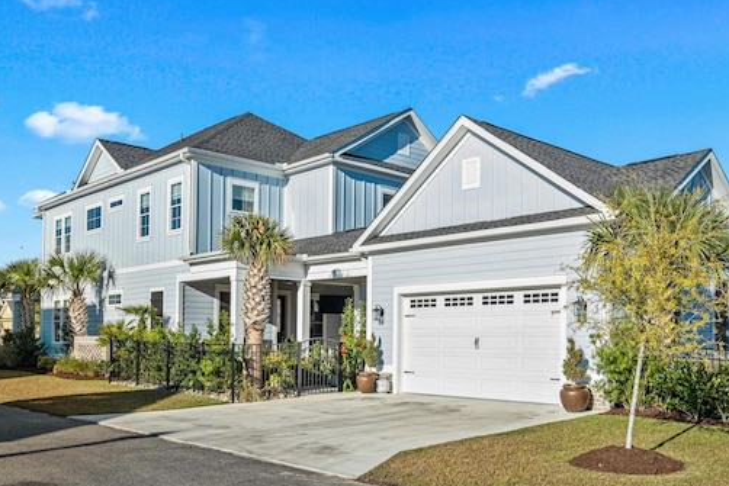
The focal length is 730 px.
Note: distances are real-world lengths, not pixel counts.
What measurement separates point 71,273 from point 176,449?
17.7 metres

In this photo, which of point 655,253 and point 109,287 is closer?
point 655,253

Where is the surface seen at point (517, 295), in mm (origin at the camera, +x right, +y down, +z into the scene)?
(3319, 1132, 15787)

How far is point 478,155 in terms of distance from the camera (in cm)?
1742

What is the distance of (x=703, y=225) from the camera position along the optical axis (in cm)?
1042

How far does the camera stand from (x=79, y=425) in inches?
532

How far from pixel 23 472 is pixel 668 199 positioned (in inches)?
381

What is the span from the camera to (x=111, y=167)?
94.9ft

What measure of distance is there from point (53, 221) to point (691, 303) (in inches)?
1155

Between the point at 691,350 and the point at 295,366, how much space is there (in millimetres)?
10769

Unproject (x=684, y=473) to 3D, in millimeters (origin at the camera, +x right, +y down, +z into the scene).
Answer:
(3819, 2755, 8612)

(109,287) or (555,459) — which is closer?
(555,459)

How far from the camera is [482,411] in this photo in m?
14.4

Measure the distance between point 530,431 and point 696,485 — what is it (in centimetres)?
387

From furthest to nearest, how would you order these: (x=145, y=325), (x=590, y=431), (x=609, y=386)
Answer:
(x=145, y=325) > (x=609, y=386) > (x=590, y=431)

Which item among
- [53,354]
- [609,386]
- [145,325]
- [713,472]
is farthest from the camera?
[53,354]

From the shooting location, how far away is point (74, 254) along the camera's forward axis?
3049 centimetres

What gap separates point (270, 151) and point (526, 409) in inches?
606

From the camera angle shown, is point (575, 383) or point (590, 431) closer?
point (590, 431)

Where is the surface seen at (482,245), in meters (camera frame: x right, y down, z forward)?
(2.67, 0.07, 16.45)

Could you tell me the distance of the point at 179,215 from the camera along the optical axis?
24.3 m

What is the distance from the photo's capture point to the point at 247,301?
696 inches

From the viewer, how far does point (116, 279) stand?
2769 centimetres
